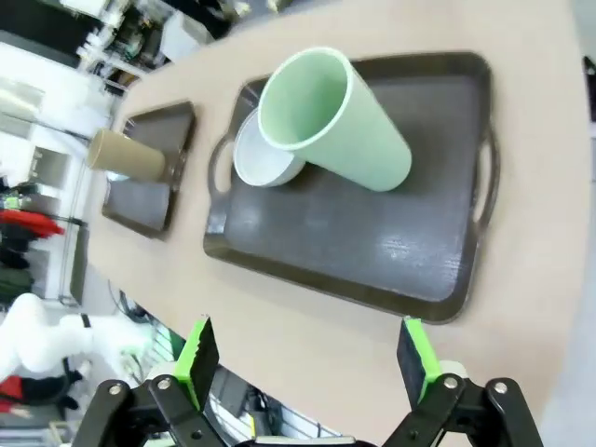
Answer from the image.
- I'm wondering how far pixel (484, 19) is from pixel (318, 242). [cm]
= 35.7
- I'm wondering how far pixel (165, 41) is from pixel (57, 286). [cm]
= 327.2
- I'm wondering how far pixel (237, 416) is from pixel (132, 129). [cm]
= 78.6
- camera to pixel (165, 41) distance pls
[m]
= 2.262
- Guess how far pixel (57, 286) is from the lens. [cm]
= 352.6
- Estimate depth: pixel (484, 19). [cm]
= 31.1
